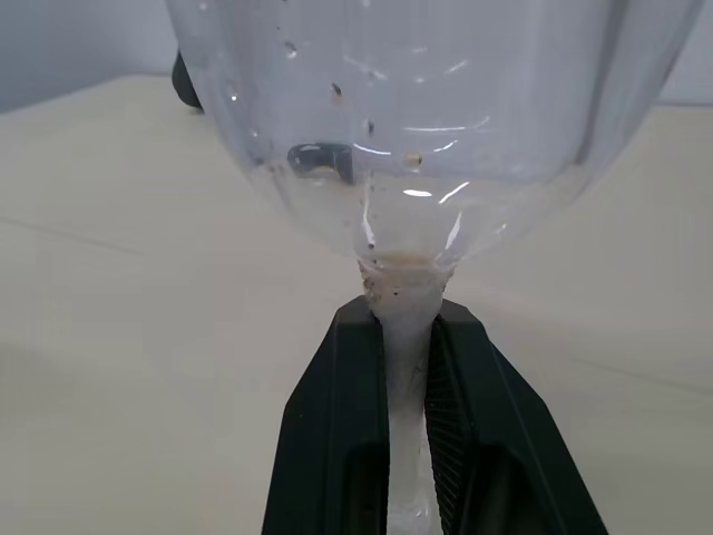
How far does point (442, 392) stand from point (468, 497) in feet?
0.051

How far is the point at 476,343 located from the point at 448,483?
22mm

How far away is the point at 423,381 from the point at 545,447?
2.7 centimetres

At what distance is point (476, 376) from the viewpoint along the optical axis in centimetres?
6.8

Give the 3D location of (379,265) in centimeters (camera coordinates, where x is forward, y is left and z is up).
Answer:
(6.8, -0.4, 0.0)

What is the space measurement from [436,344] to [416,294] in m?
0.011

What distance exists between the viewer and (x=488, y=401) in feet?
0.210

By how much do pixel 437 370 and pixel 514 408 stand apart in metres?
0.016

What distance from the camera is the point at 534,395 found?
0.066m

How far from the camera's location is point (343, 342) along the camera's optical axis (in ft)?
0.240

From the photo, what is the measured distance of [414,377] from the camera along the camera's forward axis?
83mm

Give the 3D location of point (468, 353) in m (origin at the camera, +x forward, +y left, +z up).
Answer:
(0.072, -0.019, -0.014)

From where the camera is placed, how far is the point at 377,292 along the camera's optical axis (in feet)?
0.244

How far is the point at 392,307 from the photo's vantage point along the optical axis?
77mm

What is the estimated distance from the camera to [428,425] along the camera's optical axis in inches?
3.23

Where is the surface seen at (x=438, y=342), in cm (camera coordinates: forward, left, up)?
(7.7, -1.4, -1.3)

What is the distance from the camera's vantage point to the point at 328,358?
0.233ft
